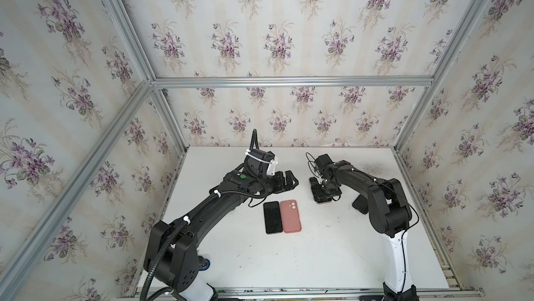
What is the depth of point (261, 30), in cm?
88.5
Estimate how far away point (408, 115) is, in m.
1.154
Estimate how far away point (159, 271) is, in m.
0.447
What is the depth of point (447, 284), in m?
0.813
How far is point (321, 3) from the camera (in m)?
0.820
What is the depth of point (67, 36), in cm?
61.0
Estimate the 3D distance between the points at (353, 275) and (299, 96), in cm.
80.6
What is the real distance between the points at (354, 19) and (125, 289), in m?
1.290
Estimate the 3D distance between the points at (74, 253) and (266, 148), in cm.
87.3
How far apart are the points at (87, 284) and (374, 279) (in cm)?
90.5
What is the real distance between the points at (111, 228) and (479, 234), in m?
1.261
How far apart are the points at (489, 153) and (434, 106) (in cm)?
34.4
